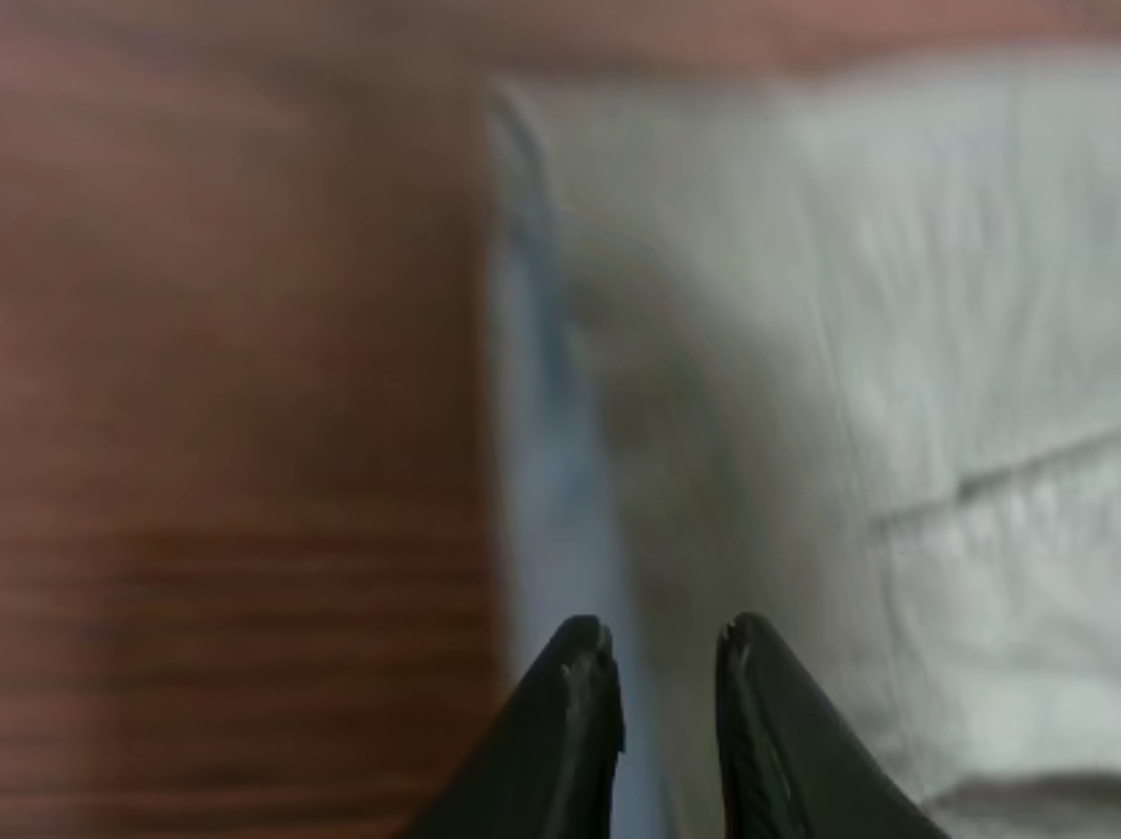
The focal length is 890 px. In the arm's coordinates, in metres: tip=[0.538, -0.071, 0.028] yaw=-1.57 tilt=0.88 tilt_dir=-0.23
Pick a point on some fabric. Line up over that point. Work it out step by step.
Fabric: pixel (1054, 329)
Where the gripper would land: (606, 672)
Offset right in the image ≈ 0.080 m
Offset up in the image ≈ 0.060 m
Image right, in the arm's axes = (cos(yaw), sin(yaw)) = (cos(-1.57), sin(-1.57)) = (0.001, -1.000)
Image up, in the arm's axes = (-sin(yaw), cos(yaw)) = (1.000, 0.001)
Move = offset right × image right + offset up × image up = 0.080 × (0.001, -1.000) + 0.060 × (1.000, 0.001) = (0.060, -0.080) m
New position = tip + move = (0.538, -0.071) + (0.060, -0.080) = (0.598, -0.151) m
Length of the move = √(0.060² + (-0.080)²) = 0.100 m
Lined up already (within 0.02 m)? 0.100 ≥ 0.02, so no
